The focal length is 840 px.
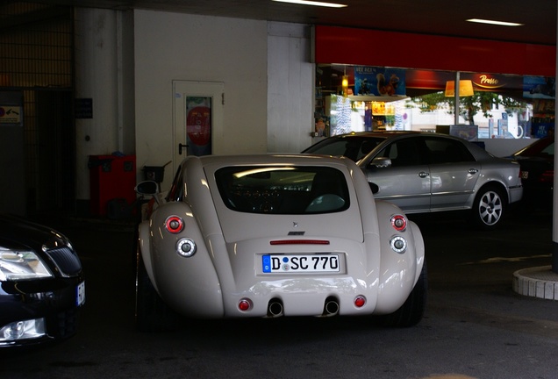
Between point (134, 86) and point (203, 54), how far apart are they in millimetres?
1466

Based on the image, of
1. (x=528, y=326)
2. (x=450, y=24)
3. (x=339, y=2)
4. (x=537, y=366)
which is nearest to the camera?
(x=537, y=366)

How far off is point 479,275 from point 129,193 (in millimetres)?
6916

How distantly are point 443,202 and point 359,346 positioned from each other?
679 centimetres

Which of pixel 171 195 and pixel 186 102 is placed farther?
pixel 186 102

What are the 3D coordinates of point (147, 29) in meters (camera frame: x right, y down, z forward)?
(-2.24, -2.73, 14.32)

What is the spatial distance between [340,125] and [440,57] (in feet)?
9.16

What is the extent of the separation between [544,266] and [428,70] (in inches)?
382

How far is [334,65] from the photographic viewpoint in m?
16.6

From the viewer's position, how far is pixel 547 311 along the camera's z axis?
7094 mm

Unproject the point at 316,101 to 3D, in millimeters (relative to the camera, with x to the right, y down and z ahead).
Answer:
(733, -1734, 16516)

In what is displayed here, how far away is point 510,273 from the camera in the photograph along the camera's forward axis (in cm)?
908

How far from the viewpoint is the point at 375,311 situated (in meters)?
5.80

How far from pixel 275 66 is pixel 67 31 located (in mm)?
3866

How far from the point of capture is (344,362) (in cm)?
549

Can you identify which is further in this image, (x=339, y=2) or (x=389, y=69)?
(x=389, y=69)

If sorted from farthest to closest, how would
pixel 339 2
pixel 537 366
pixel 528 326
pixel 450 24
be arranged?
pixel 450 24, pixel 339 2, pixel 528 326, pixel 537 366

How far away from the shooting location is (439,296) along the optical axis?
305 inches

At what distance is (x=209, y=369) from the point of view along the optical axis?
531cm

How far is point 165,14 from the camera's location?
1450 centimetres

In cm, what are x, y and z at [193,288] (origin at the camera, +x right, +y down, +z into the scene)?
(-57, 66, 564)

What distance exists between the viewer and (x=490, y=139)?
19234 mm

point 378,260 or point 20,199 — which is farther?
point 20,199
